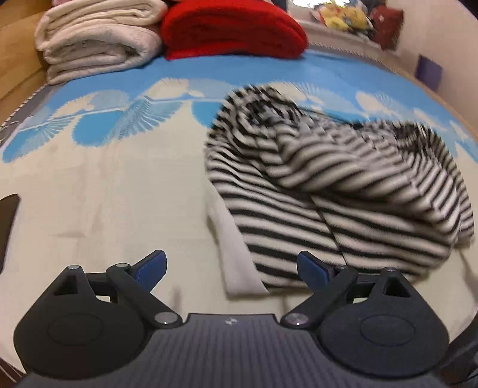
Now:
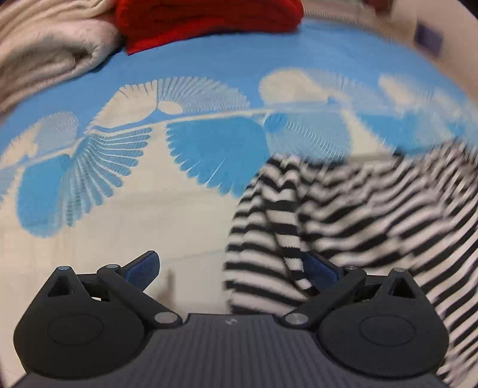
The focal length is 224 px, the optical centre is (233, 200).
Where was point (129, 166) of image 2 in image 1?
[165, 119]
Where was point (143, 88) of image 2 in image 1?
[177, 81]
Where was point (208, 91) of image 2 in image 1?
[222, 88]
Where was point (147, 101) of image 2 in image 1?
[180, 89]
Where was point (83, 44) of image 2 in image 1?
[135, 45]
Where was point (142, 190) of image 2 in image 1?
[172, 128]
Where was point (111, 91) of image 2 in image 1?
[154, 81]
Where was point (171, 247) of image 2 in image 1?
[184, 151]
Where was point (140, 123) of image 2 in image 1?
[175, 99]
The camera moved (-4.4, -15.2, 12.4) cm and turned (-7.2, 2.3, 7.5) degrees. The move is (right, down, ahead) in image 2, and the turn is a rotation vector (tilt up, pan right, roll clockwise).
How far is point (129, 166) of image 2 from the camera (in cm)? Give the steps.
Same point in image 1: (165, 119)
Lens distortion: too large to triangulate
Depth ≈ 25.5 cm
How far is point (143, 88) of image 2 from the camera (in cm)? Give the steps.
Same point in image 1: (177, 81)
Lens distortion: too large to triangulate
Depth ≈ 36.4 cm
